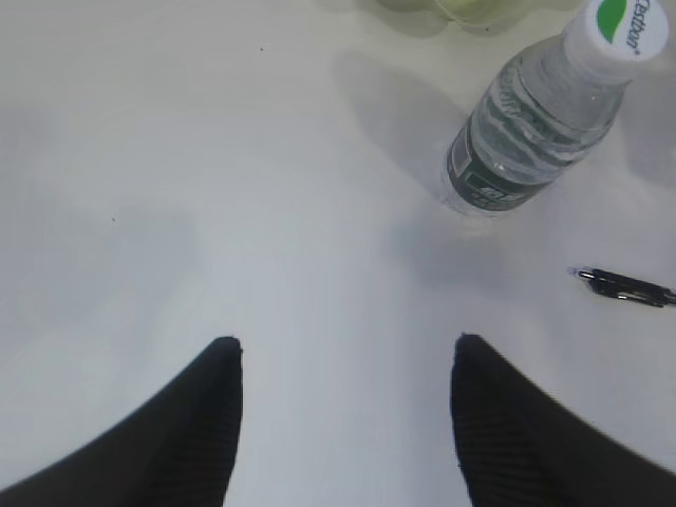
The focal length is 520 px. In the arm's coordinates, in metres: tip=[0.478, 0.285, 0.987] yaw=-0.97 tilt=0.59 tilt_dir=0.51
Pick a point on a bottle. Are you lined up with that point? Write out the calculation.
Bottle: at (550, 106)
Going straight down, the gripper lands at: (322, 358)
Error right in the picture ≈ 0.093 m
Error up in the picture ≈ 0.109 m
Picture right, in the arm's axes = (cos(yaw), sin(yaw)) = (cos(-0.97), sin(-0.97)) = (0.565, -0.825)
Picture up, in the arm's axes = (-sin(yaw), cos(yaw)) = (0.825, 0.565)
Move = error right × picture right + error up × picture up = 0.093 × (0.565, -0.825) + 0.109 × (0.825, 0.565) = (0.142, -0.015) m
Target = tip + move = (0.478, 0.285) + (0.142, -0.015) = (0.620, 0.270) m
Length of the move = √(0.142² + (-0.015)²) = 0.143 m
Lined up (within 0.02 m)? 0.143 ≥ 0.02, so no
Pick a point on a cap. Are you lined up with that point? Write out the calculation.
Cap: at (614, 36)
Going straight down, the gripper lands at: (322, 358)
Error right in the picture ≈ 0.098 m
Error up in the picture ≈ 0.117 m
Picture right, in the arm's axes = (cos(yaw), sin(yaw)) = (cos(-0.97), sin(-0.97)) = (0.565, -0.825)
Picture up, in the arm's axes = (-sin(yaw), cos(yaw)) = (0.825, 0.565)
Move = error right × picture right + error up × picture up = 0.098 × (0.565, -0.825) + 0.117 × (0.825, 0.565) = (0.152, -0.015) m
Target = tip + move = (0.478, 0.285) + (0.152, -0.015) = (0.630, 0.270) m
Length of the move = √(0.152² + (-0.015)²) = 0.153 m
Lined up (within 0.02 m)? 0.153 ≥ 0.02, so no
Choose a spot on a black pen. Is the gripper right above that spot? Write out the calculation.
Black pen: at (614, 285)
Going straight down, the gripper lands at: (322, 358)
Error right in the picture ≈ 0.190 m
Error up in the picture ≈ 0.048 m
Picture right, in the arm's axes = (cos(yaw), sin(yaw)) = (cos(-0.97), sin(-0.97)) = (0.565, -0.825)
Picture up, in the arm's axes = (-sin(yaw), cos(yaw)) = (0.825, 0.565)
Move = error right × picture right + error up × picture up = 0.190 × (0.565, -0.825) + 0.048 × (0.825, 0.565) = (0.147, -0.130) m
Target = tip + move = (0.478, 0.285) + (0.147, -0.130) = (0.625, 0.155) m
Length of the move = √(0.147² + (-0.130)²) = 0.196 m
Lined up (within 0.02 m)? 0.196 ≥ 0.02, so no
